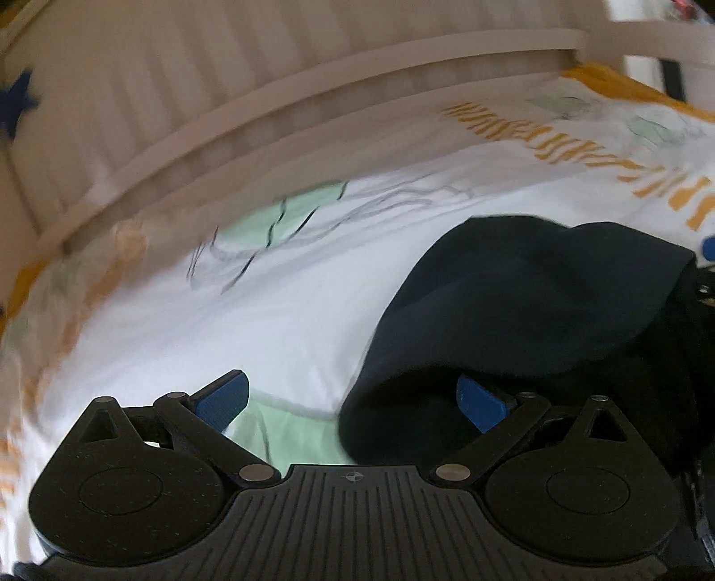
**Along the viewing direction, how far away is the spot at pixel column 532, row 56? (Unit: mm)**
roughly 614 millimetres

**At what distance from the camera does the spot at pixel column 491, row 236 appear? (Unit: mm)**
roughly 197 millimetres

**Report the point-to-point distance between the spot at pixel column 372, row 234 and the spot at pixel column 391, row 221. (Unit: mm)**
roughly 31 millimetres

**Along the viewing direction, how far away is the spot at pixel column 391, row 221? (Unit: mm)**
roughly 297 millimetres

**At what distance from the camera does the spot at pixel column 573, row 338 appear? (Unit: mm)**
roughly 126 millimetres

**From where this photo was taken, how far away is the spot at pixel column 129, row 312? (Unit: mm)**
roughly 394 millimetres

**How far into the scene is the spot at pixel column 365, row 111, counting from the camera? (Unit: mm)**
roughly 674 millimetres

